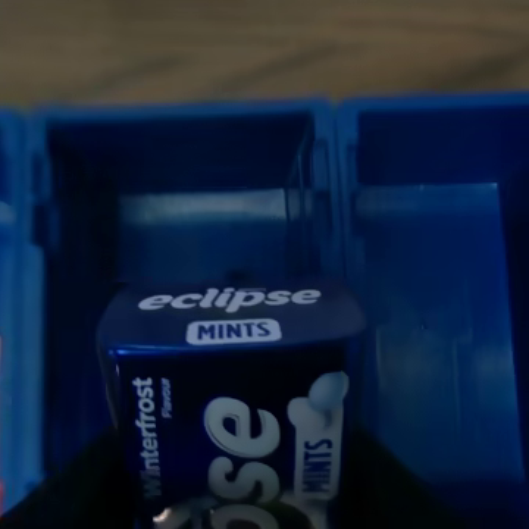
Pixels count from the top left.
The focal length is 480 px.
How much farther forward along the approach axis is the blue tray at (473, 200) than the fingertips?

148 mm

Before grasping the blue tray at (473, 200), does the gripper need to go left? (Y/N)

N

